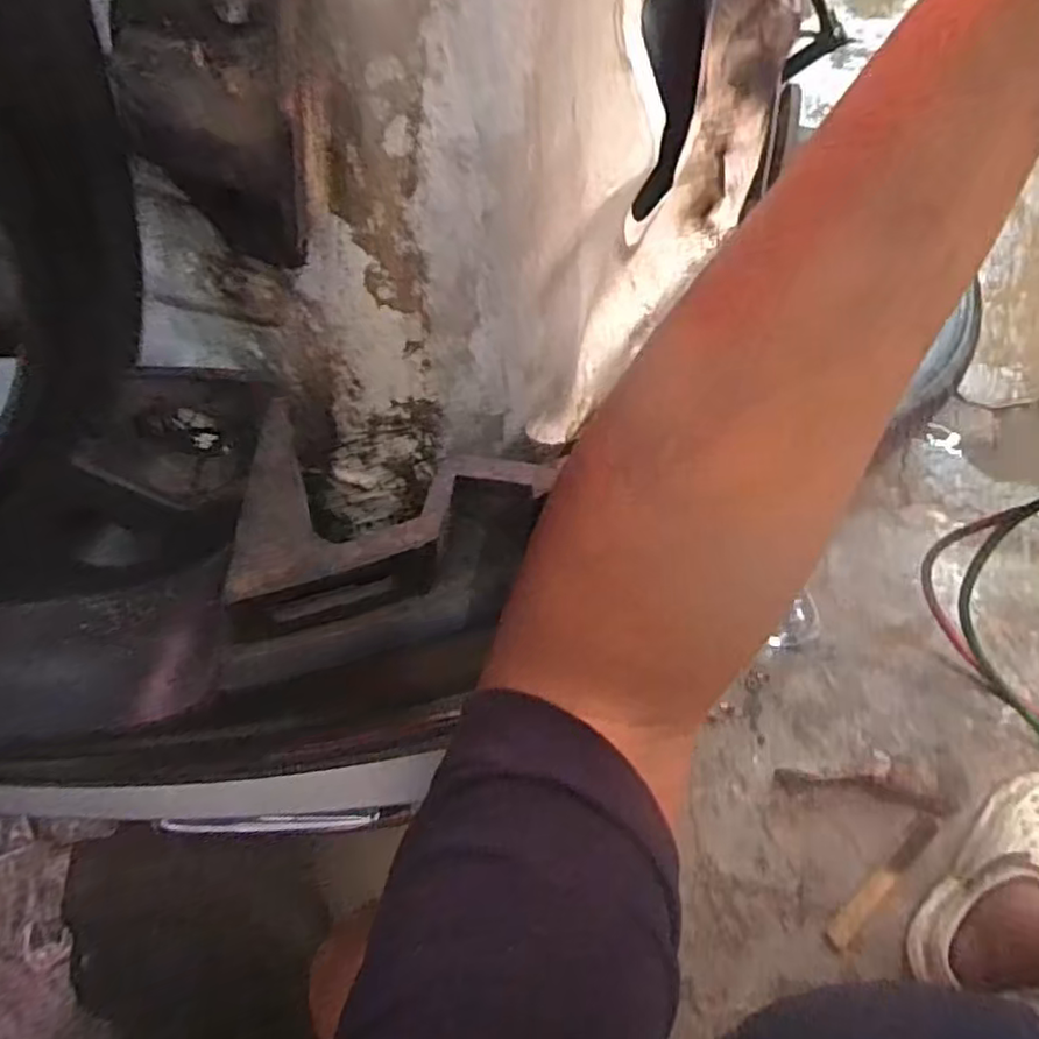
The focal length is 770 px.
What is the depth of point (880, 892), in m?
0.91
